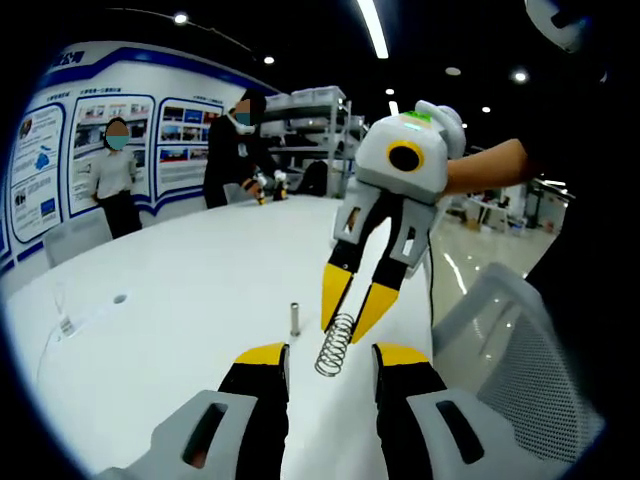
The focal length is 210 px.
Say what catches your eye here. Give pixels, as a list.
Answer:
- spring (333,345)

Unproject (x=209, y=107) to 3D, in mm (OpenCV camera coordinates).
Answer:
(-1393, -1644, 1845)

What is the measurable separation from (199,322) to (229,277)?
0.531 feet

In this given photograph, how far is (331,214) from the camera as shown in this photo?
1131mm

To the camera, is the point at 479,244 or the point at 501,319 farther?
the point at 479,244

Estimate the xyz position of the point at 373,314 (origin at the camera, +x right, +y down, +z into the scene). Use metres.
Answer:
(0.033, 0.048, 0.139)

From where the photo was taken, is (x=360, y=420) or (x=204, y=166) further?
(x=204, y=166)

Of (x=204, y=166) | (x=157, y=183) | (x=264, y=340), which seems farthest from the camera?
(x=204, y=166)

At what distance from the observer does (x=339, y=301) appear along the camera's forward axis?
0.145m

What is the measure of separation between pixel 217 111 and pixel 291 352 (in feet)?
9.189

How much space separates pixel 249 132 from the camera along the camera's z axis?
124.6cm

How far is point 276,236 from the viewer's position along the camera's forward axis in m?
0.743

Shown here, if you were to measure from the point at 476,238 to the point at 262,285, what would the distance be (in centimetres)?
404.5

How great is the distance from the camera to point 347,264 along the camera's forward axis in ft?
0.502

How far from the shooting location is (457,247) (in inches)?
111.62

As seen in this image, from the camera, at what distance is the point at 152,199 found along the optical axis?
1.576 m

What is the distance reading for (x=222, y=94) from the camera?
192.8 cm

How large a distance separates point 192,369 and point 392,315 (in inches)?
13.50
